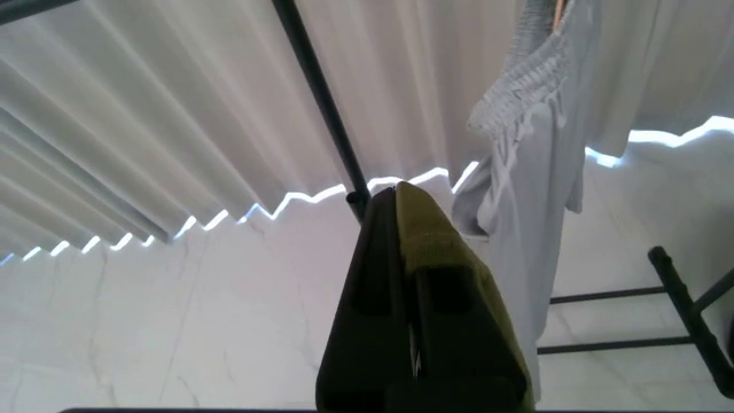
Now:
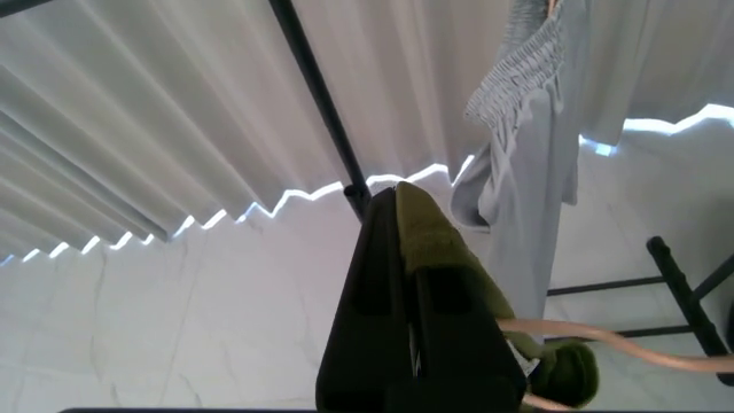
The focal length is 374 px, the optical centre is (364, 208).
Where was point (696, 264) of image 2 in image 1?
[698, 275]
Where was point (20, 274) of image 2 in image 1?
[20, 273]
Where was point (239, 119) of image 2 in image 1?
[242, 122]
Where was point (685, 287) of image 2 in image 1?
[686, 298]
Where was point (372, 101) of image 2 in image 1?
[375, 106]
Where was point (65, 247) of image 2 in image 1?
[66, 246]
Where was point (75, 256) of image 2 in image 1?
[75, 255]
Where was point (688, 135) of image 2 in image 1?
[693, 147]
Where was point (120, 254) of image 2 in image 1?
[121, 254]
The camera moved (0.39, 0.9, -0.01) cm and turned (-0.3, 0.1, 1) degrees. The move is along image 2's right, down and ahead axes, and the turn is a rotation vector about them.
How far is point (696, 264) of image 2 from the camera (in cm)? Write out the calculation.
In image 1: (698, 275)
Lens distortion: small
With the camera's turn undone = (698, 275) rotated by (0.3, -0.1, -1) degrees = (698, 267)
Disparity in y = 267 − 264 = 3 px, too small to triangulate
Depth by eye ≈ 106.9 cm
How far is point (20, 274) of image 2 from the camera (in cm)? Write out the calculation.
In image 1: (20, 273)
Lens distortion: small
With the camera's turn undone = (20, 273) rotated by (0.3, -0.1, -1) degrees = (20, 277)
Disparity in y = 277 − 274 = 3 px, too small to triangulate
Depth by eye ≈ 187.0 cm
